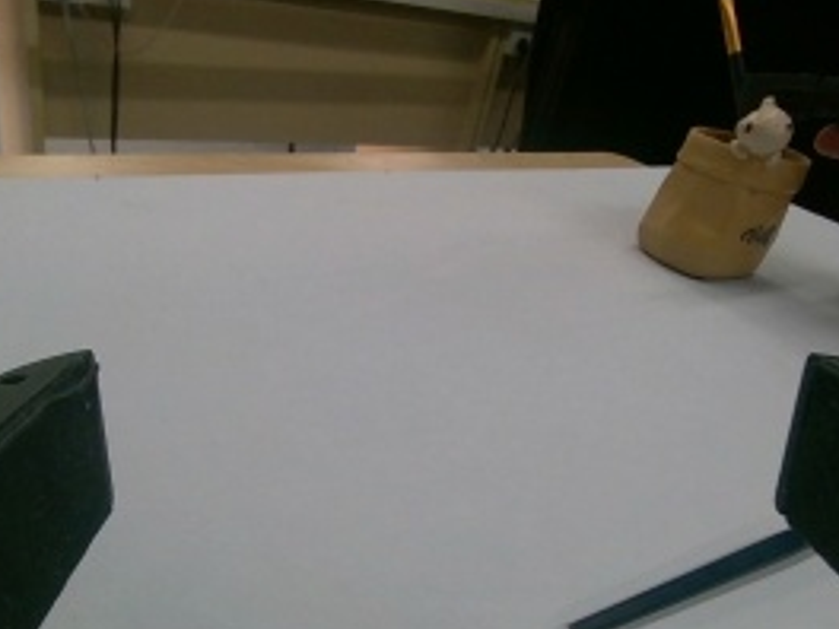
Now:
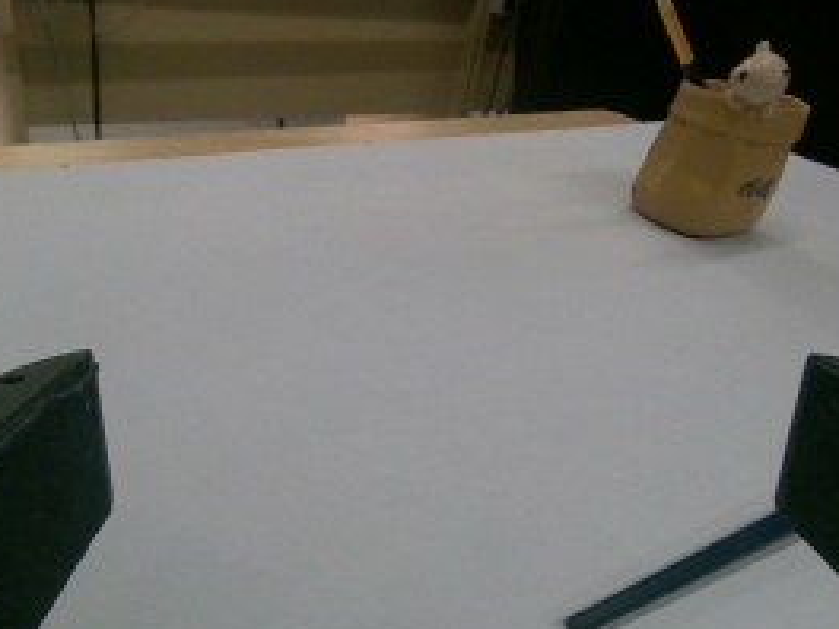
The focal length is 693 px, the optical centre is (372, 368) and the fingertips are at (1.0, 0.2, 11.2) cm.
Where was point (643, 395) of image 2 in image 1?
[646, 422]
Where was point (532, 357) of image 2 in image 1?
[539, 382]
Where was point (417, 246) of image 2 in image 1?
[430, 271]
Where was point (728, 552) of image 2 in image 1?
[730, 569]
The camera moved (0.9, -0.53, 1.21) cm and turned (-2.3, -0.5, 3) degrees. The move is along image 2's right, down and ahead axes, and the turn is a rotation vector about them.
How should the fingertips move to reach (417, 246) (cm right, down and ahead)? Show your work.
Match in image 1: (430, 271)
Lens distortion: small, but there's too little parallax to triangulate reliably
Depth ~ 35.1 cm
Right of the camera = (x - centre x) * depth / focal length = (417 - 372) * 35.1 / 693 = 2.3 cm
Down from the camera = (y - centre y) * depth / focal length = (246 - 368) * 35.1 / 693 = -6.2 cm
From the fingertips = (right, down, depth) - fingertips = (2.3, -6.2, 35.1) - (1.0, 0.2, 11.2) = (1.3, -6.4, 23.9) cm
Between the fingers? no
